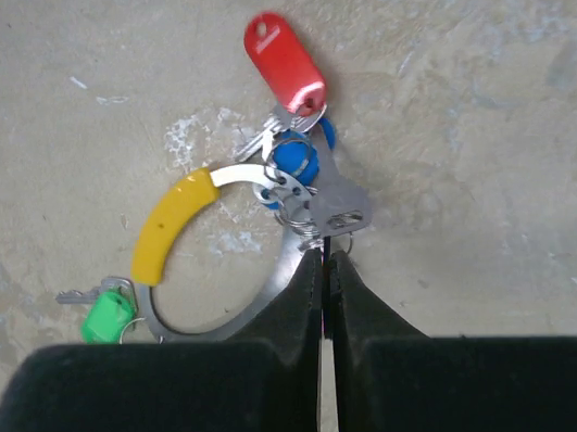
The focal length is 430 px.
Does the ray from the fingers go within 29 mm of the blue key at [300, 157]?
Yep

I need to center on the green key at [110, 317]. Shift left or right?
Left

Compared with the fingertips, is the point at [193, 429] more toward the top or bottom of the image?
Bottom

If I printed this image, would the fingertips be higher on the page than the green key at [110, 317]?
Yep

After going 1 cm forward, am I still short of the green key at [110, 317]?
Yep

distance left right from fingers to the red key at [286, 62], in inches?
Left: 0.6 in

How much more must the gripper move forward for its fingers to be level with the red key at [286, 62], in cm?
7.8 cm

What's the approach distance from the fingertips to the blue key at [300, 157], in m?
0.055 m

